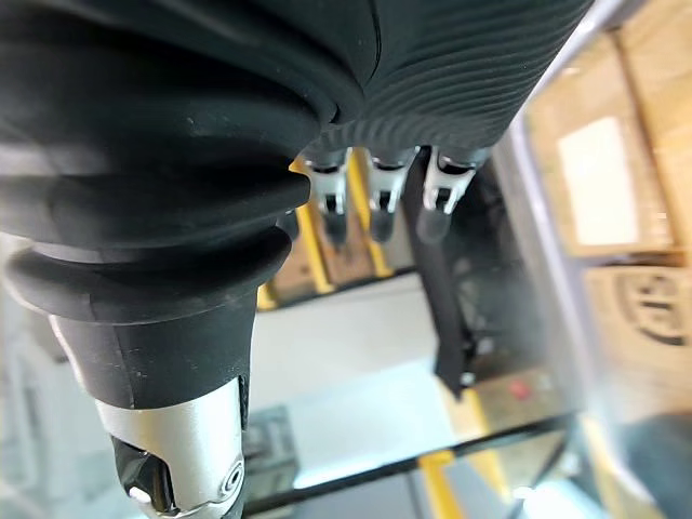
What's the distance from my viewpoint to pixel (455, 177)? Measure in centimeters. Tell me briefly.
About 15.2 centimeters.
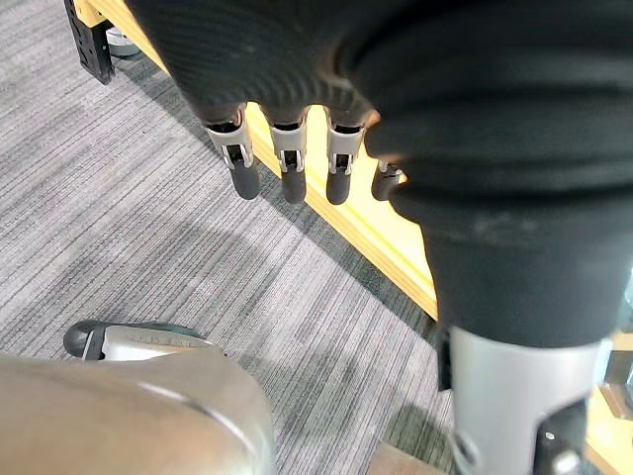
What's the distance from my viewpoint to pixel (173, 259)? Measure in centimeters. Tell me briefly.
About 47.6 centimeters.
